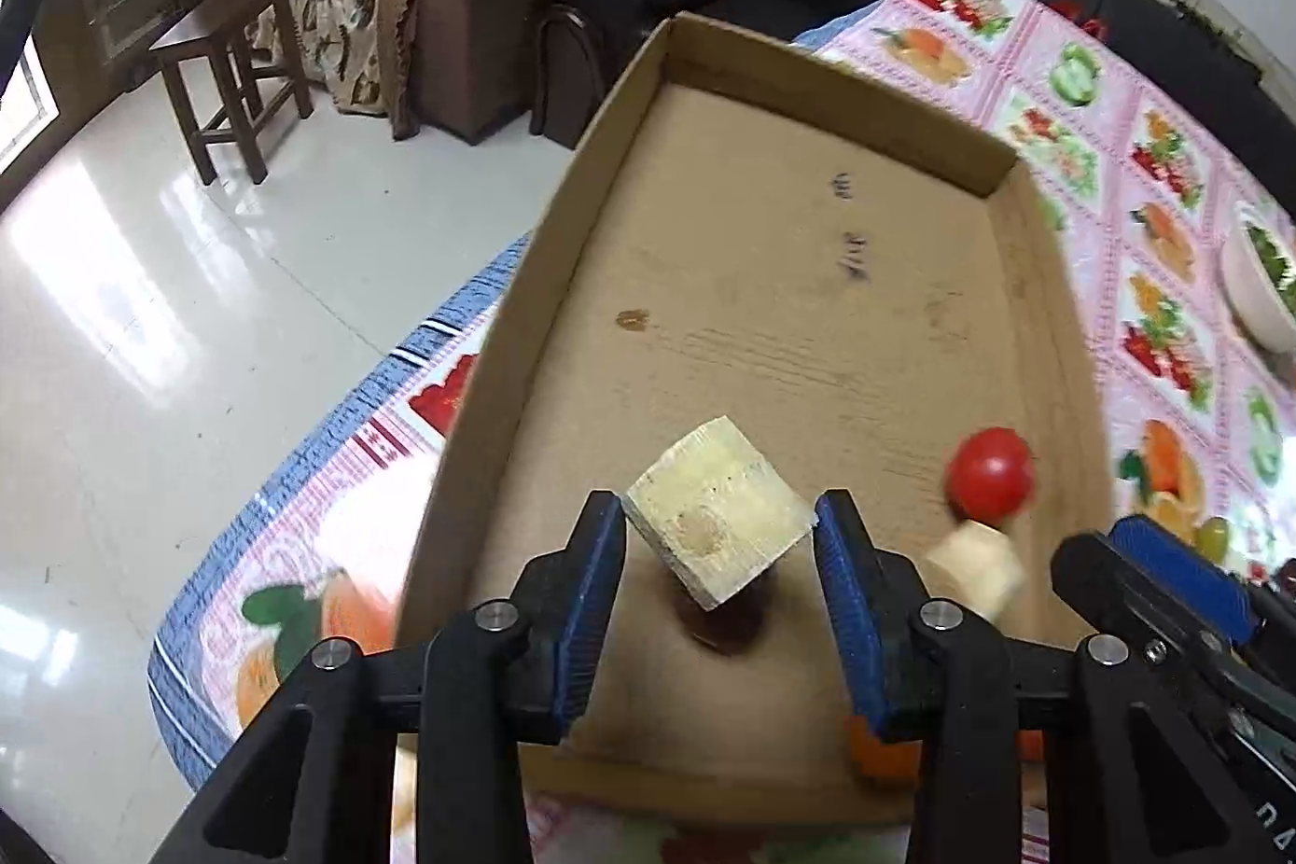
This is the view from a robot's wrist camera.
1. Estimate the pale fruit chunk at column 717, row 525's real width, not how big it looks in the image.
That'd be about 29 millimetres.
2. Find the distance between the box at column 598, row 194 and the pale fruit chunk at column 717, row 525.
The distance is about 146 millimetres.
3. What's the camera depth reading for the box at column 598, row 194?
I'd say 210 millimetres.
